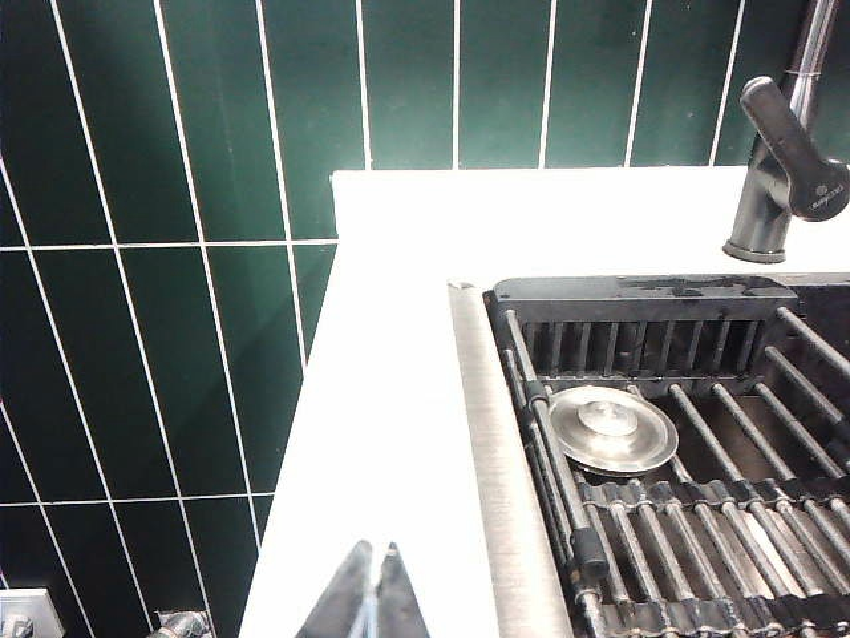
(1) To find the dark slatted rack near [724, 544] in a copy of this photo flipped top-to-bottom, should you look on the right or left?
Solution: Right
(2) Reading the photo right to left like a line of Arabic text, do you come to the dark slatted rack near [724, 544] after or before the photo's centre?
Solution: Before
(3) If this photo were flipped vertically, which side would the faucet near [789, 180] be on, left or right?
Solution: Right
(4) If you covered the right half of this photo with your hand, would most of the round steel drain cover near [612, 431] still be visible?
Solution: No
